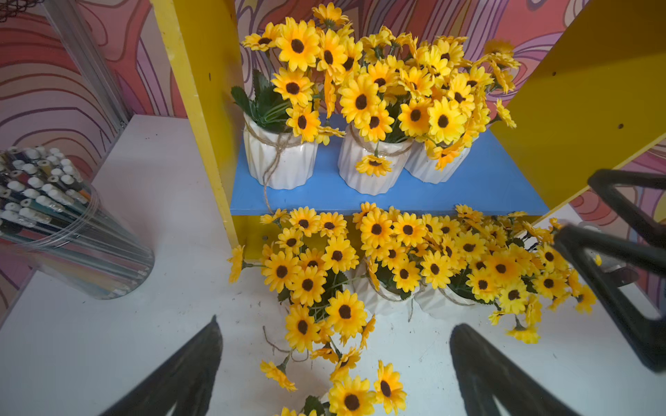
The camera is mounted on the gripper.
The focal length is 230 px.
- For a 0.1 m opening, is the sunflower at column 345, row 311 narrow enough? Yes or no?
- Yes
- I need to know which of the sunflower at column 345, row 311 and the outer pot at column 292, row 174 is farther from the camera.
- The outer pot
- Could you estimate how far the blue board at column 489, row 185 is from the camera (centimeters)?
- 38.3 cm
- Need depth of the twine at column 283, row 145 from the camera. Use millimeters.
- 248 mm
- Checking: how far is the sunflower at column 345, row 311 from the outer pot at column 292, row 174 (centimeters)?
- 15.6 cm
